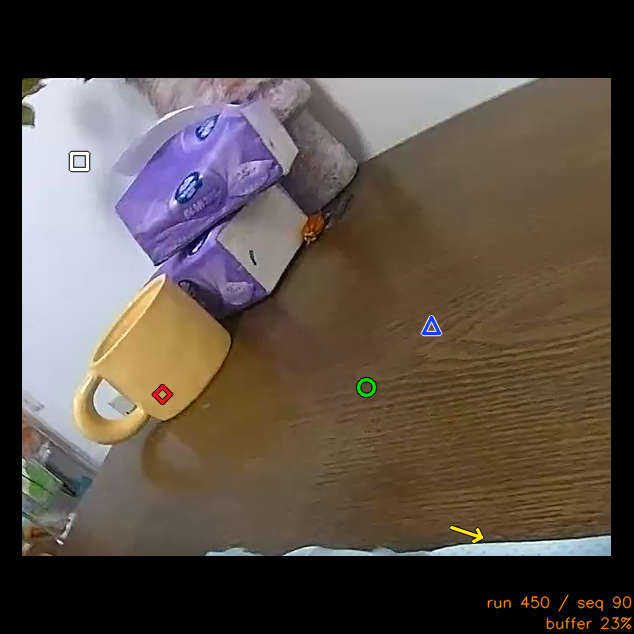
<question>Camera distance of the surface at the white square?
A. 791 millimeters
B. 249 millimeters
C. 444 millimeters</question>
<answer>A</answer>
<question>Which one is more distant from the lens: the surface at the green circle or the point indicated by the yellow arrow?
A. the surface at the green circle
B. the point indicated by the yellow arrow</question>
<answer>A</answer>
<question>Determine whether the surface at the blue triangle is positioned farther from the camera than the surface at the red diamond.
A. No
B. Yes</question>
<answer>A</answer>
